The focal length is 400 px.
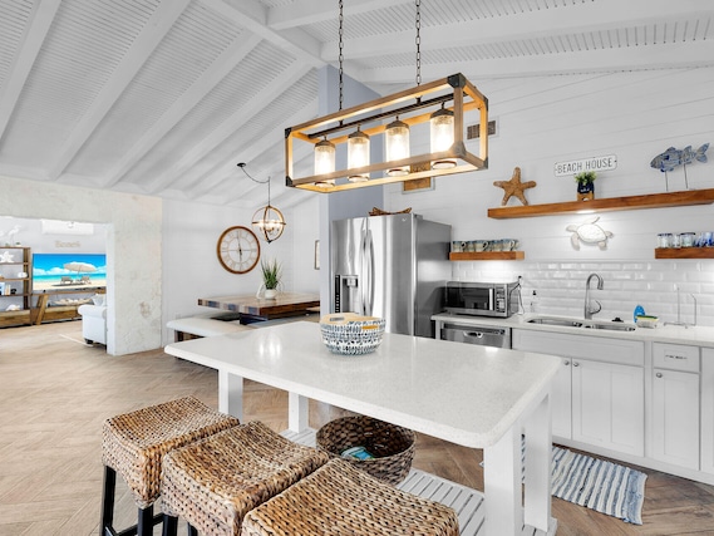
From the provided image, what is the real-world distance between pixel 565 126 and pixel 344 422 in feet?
10.4

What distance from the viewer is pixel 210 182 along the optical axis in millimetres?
6619

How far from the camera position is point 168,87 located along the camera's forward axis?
4.01 m

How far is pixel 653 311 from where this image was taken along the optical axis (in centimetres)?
307

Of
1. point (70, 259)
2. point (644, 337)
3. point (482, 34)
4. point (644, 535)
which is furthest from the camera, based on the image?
point (70, 259)

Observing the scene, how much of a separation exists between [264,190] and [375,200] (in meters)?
3.51

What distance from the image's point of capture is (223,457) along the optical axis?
1365 mm

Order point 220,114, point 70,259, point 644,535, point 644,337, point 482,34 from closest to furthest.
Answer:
1. point 644,535
2. point 644,337
3. point 482,34
4. point 220,114
5. point 70,259

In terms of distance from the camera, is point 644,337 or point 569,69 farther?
point 569,69

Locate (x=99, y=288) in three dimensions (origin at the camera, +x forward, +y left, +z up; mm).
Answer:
(10409, 6538, -514)

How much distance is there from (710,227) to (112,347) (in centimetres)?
727

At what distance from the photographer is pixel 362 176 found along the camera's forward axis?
201 cm

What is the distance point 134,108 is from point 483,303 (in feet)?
13.3

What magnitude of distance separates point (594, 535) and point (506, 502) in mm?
1232

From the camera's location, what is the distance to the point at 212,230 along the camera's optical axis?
295 inches

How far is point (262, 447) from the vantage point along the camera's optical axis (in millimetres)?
1451

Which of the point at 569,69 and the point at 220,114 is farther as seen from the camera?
the point at 220,114

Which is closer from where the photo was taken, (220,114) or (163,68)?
(163,68)

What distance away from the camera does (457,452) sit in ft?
9.55

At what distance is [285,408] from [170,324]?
292cm

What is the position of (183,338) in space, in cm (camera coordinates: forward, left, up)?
(600, 256, -104)

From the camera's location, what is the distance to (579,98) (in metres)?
3.41

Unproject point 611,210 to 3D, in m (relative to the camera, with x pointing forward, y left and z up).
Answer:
(3.18, -2.10, 0.47)
